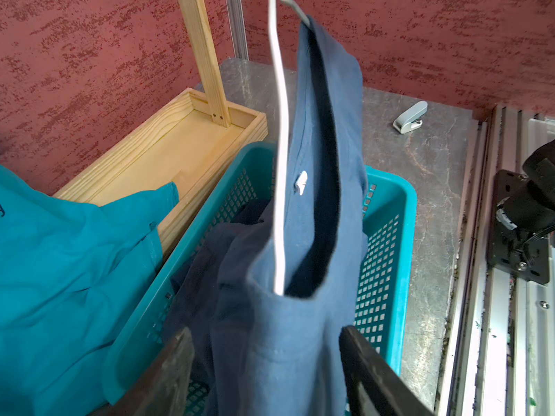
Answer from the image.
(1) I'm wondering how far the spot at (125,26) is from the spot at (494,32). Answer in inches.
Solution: Close to 29.7 in.
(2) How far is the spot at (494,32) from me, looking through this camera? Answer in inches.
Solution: I'd say 19.5 in.
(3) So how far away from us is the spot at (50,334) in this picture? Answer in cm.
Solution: It's roughly 27.7 cm from the lens.
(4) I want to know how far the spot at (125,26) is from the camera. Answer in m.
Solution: About 0.466 m.
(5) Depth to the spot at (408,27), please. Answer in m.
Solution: I'd say 0.553 m.
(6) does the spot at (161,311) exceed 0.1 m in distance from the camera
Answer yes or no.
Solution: Yes.
